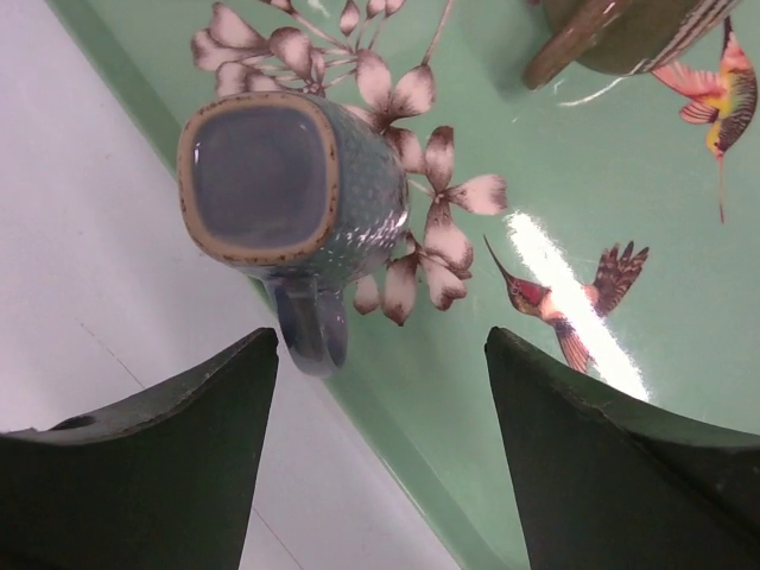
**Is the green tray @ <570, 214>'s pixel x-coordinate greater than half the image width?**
yes

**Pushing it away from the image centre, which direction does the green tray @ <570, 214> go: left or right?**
right

